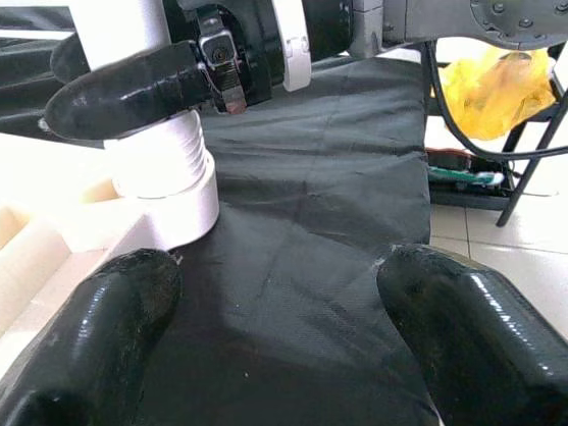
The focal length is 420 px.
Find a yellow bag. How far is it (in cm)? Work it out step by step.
Pixel: (497, 91)
Opposite edges: (487, 52), (515, 126)
Apparent span = sqrt((515 - 487)^2 + (126 - 52)^2) = 79 px
Real span ≈ 16.3 cm
Distance = focal length * real span / apparent span = 420 * 16.3 / 79 = 86.7 cm
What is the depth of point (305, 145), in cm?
31.7
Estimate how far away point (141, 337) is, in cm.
7.4
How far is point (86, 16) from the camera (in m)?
0.164
